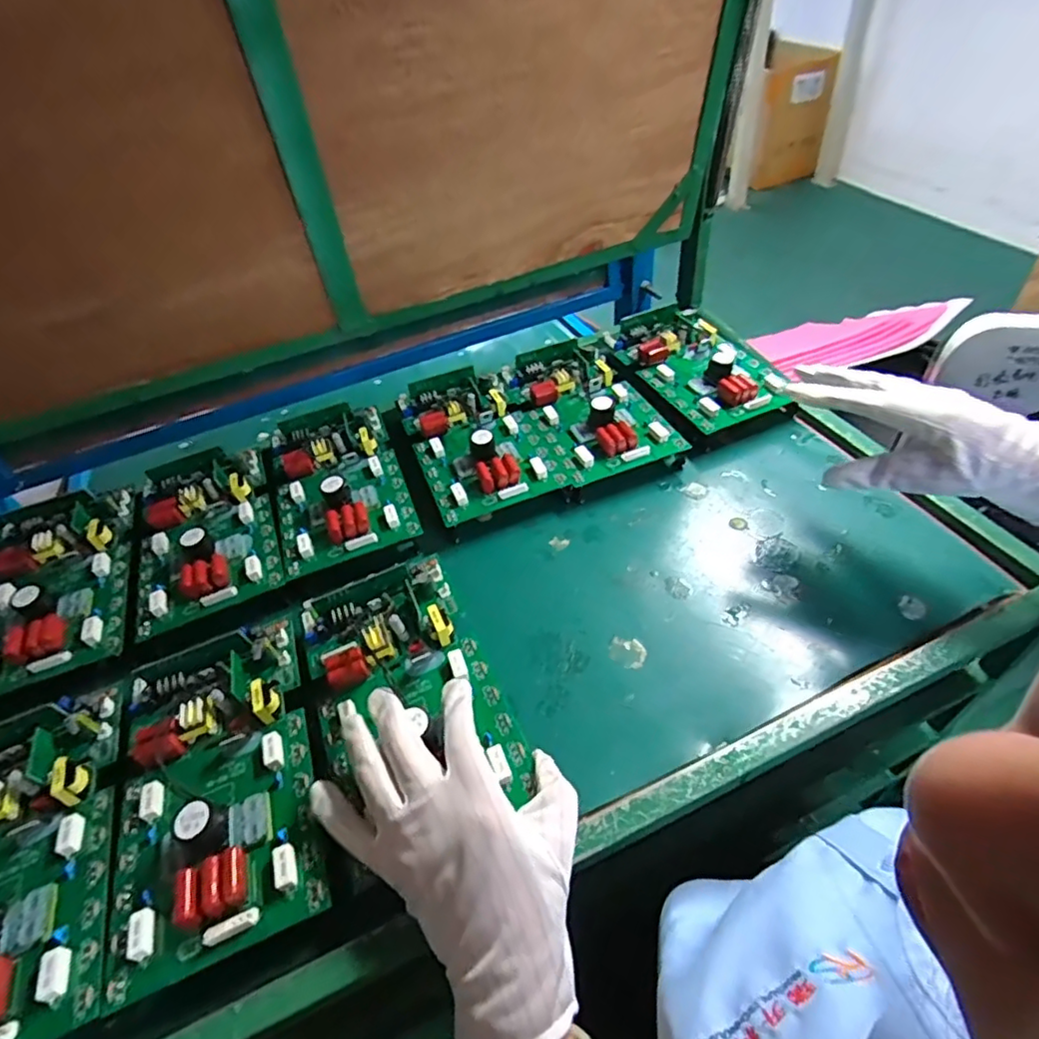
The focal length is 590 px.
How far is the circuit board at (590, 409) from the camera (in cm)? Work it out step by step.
Opposite edges: (516, 358), (684, 463)
Real span ≈ 21.3 cm
Span in pixels = √((684 - 516)² + (463 - 358)²) = 198 px
Distance = focal length × real span / span in pixels = 590 × 21.3 / 198 = 63.5 cm
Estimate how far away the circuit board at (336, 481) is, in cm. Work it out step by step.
Opposite edges: (307, 413), (356, 558)
Real span ≈ 15.4 cm
Span in pixels = √((356 - 307)² + (558 - 413)²) = 153 px
Distance = focal length × real span / span in pixels = 590 × 15.4 / 153 = 59.4 cm
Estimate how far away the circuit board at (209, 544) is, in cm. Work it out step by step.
Opposite edges: (209, 449), (209, 614)
Real span ≈ 15.9 cm
Span in pixels = 614 - 449 = 165 px
Distance = focal length × real span / span in pixels = 590 × 15.9 / 165 = 56.9 cm
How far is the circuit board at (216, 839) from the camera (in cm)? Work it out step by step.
Opposite edges: (290, 616), (103, 1014)
Real span ≈ 29.6 cm
Span in pixels = √((290 - 103)² + (1014 - 616)²) = 440 px
Distance = focal length × real span / span in pixels = 590 × 29.6 / 440 = 39.7 cm
